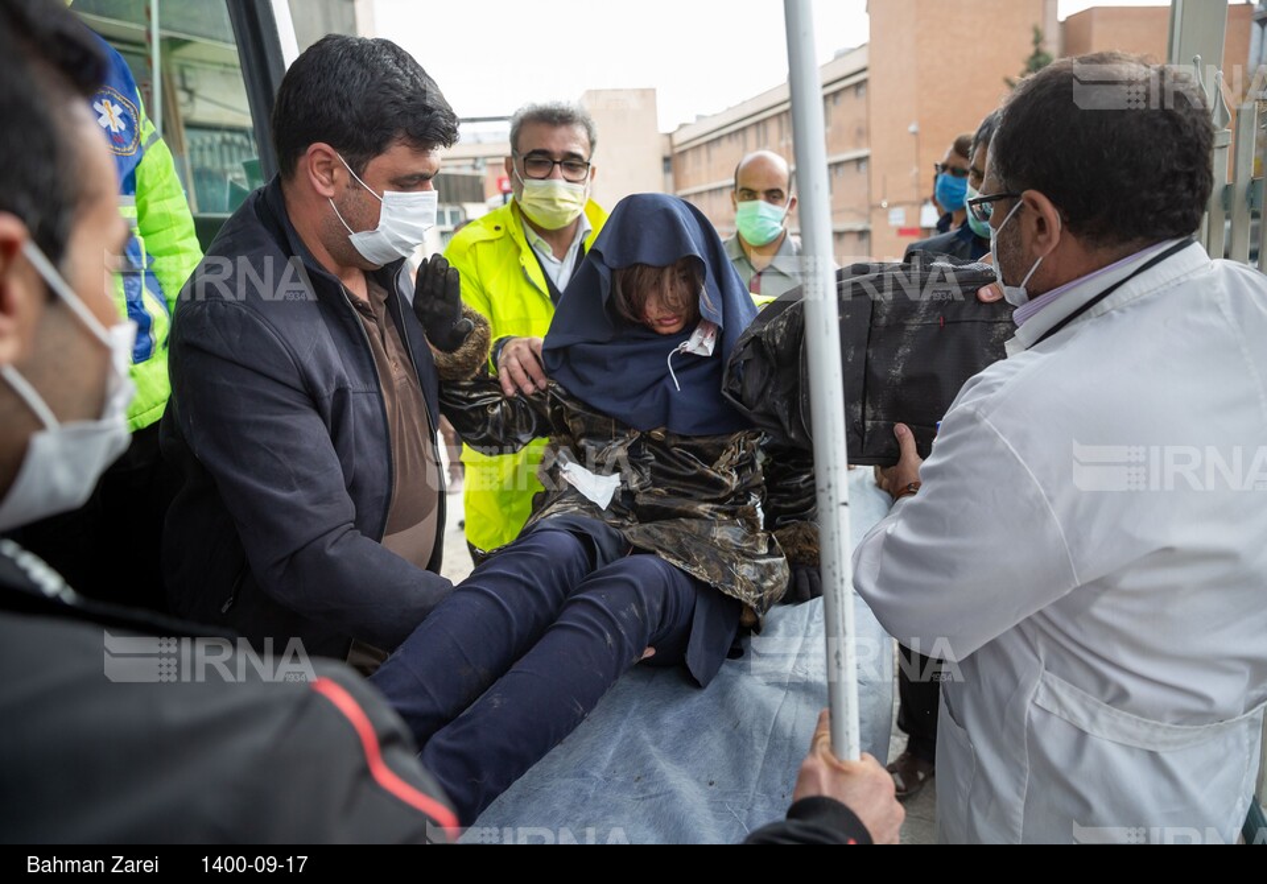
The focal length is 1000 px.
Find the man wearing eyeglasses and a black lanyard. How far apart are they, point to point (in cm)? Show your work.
Man wearing eyeglasses: at (524, 290), depth ≈ 207.0 cm
Black lanyard: at (1113, 289), depth ≈ 99.8 cm
Offset in the image plane ≈ 72.6 cm
Depth offset = 207.0 - 99.8 = 107.2 cm
Total distance = √(offset in the image plane² + depth offset²) = √(72.6² + 107.2²) = 129.5 cm
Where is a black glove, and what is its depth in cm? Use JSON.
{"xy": [441, 304], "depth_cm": 161.0}
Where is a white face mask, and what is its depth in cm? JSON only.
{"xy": [393, 223], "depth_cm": 140.5}
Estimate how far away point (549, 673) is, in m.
1.221
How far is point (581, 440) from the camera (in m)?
1.760
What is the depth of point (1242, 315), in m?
0.978
